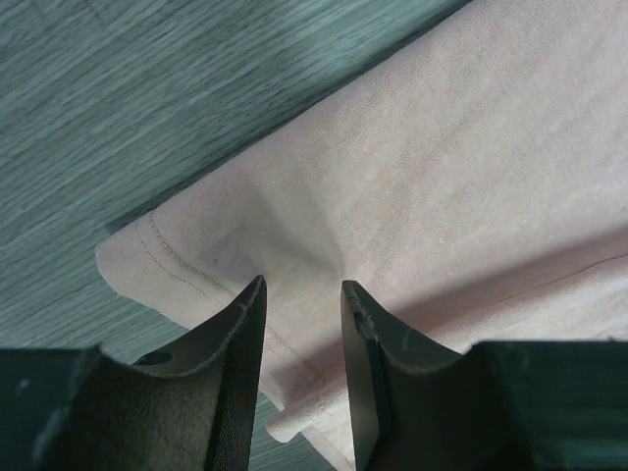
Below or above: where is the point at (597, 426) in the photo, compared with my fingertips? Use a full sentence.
In the photo, the point at (597, 426) is below the fingertips.
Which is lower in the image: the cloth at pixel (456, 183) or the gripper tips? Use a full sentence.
In the image, the gripper tips appear lower than the cloth at pixel (456, 183).
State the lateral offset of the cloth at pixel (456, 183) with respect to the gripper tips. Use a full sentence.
To line the gripper up with the cloth at pixel (456, 183), it needs to move 2 inches right.
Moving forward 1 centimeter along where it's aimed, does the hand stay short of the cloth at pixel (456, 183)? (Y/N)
Y
